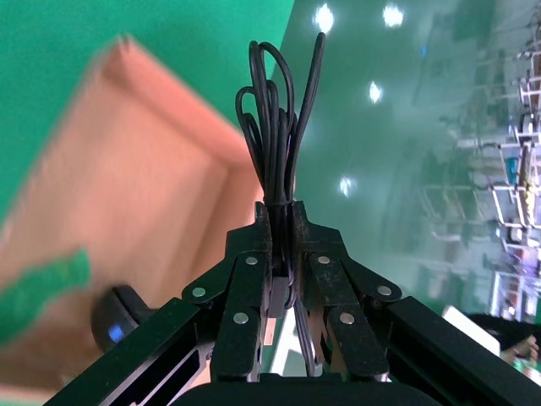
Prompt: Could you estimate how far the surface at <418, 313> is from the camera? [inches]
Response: 3.6

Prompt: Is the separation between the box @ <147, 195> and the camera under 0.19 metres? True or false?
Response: false

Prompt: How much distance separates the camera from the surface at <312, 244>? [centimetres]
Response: 12.3

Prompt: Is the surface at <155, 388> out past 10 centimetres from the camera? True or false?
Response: false

